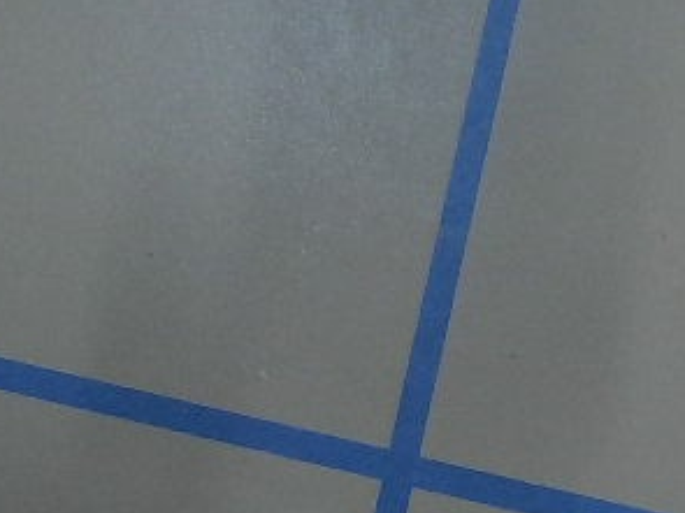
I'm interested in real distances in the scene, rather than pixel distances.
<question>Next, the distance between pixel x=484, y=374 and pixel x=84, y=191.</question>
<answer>About 5.7 inches apart.</answer>
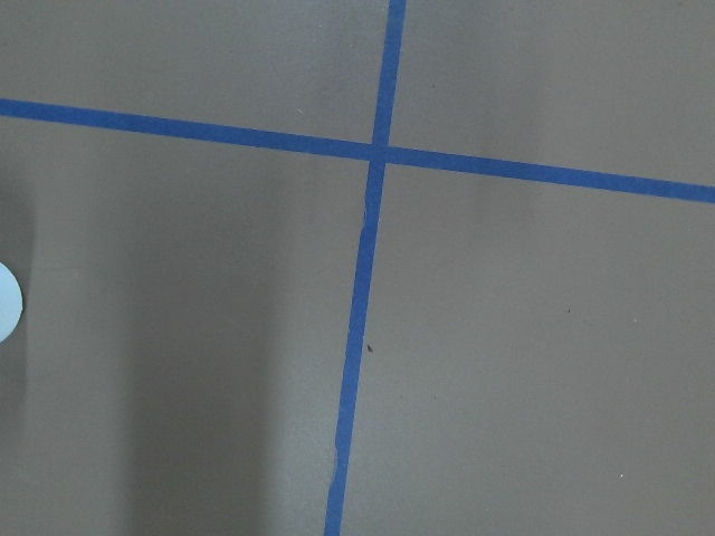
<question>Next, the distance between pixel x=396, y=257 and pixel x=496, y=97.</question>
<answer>About 4.5 inches apart.</answer>
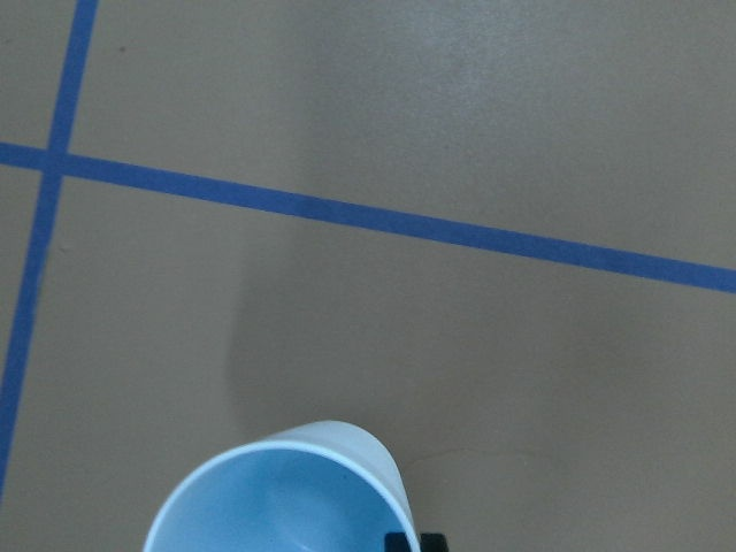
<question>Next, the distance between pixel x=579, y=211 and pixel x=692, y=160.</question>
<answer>About 2.2 inches apart.</answer>
